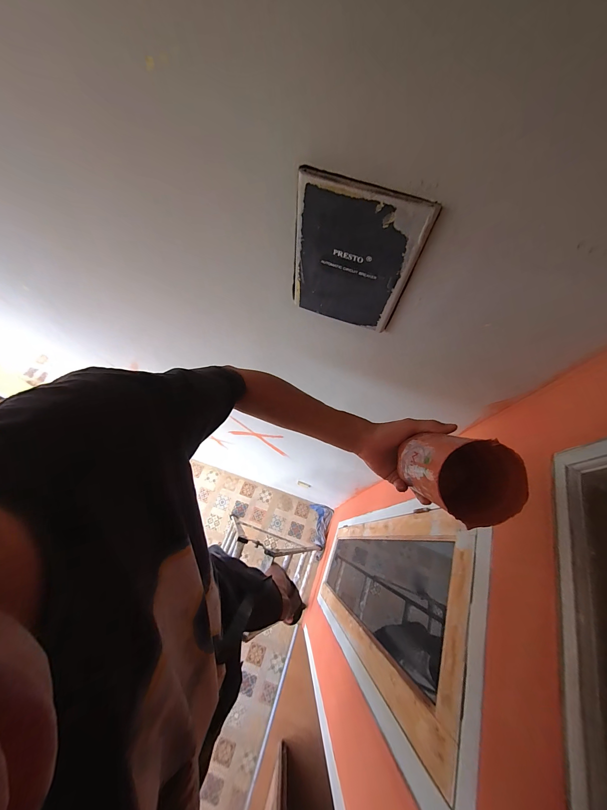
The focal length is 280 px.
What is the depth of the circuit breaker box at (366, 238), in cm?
36.3
